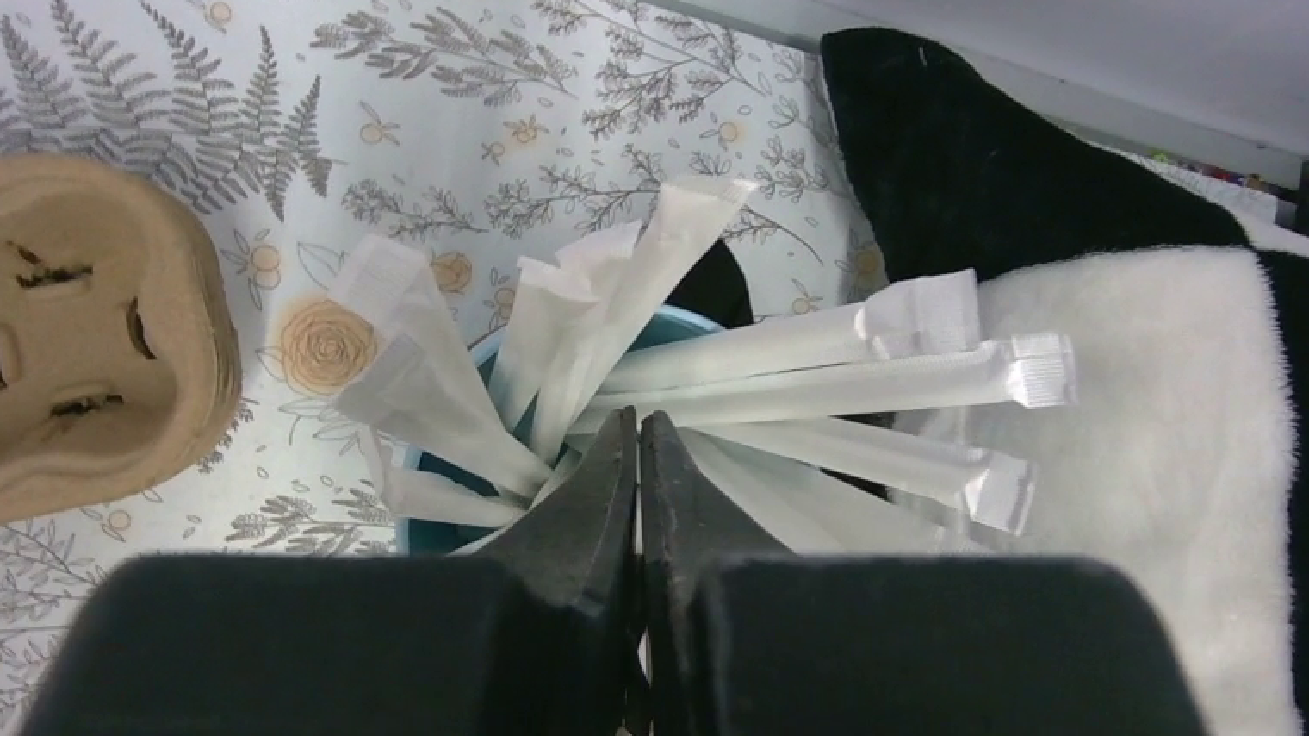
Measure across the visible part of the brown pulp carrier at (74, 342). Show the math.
Real size ≈ 10.5 cm
Edges: (74, 157), (74, 507)
Size in the image = 507 − 157 = 350 px
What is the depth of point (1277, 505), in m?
0.214
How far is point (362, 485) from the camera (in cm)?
30.8
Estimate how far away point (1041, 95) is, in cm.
41.4
